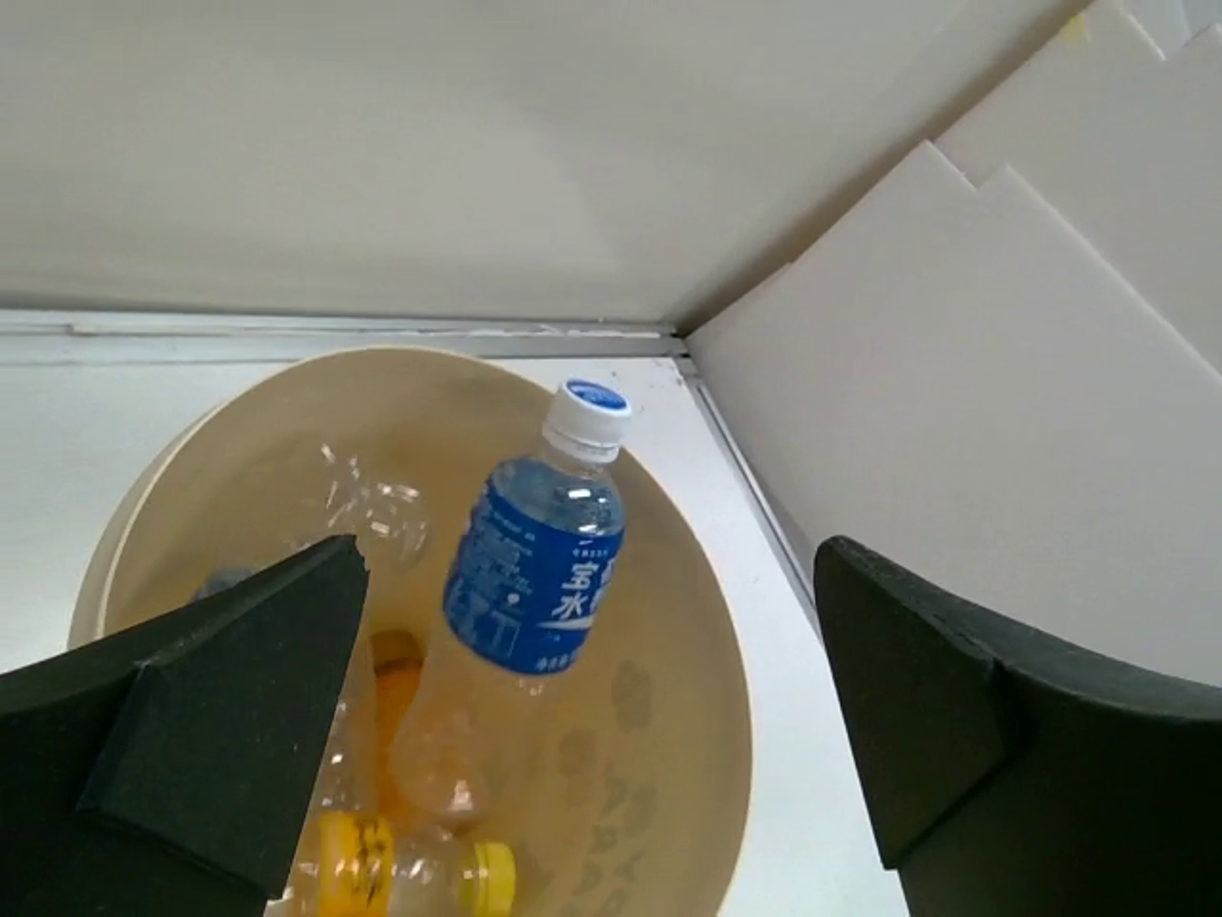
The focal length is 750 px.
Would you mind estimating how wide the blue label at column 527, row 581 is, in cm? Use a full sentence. The width across the blue label at column 527, row 581 works out to 6.2 centimeters.
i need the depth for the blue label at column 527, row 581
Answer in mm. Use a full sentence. The blue label at column 527, row 581 lies at roughly 302 millimeters from the camera.
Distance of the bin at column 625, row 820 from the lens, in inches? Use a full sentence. From where the picture was taken, the bin at column 625, row 820 is about 12.9 inches away.
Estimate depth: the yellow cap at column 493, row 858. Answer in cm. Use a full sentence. The depth of the yellow cap at column 493, row 858 is 33.7 centimeters.
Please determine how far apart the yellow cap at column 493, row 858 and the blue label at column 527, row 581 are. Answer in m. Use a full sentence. The Euclidean distance from the yellow cap at column 493, row 858 to the blue label at column 527, row 581 measures 0.137 meters.
